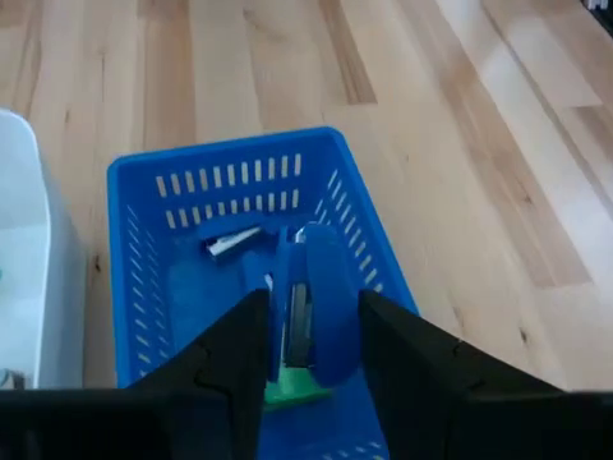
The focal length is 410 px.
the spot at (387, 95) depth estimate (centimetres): 31.1
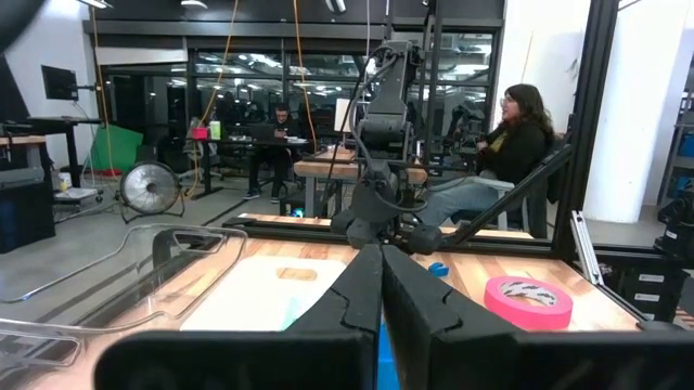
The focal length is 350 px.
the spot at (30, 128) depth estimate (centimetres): 325.3
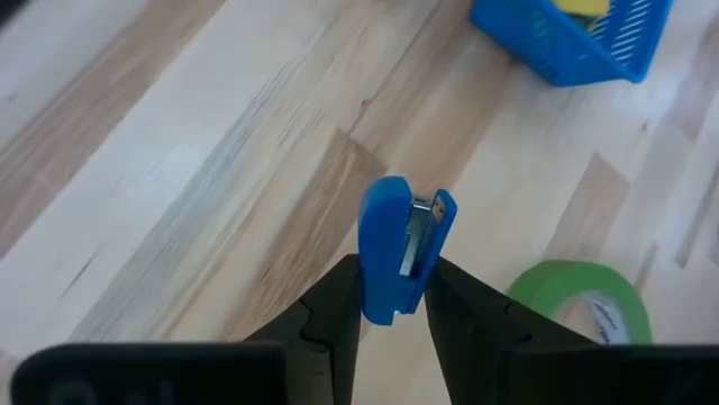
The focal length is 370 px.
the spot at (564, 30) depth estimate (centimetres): 20.9
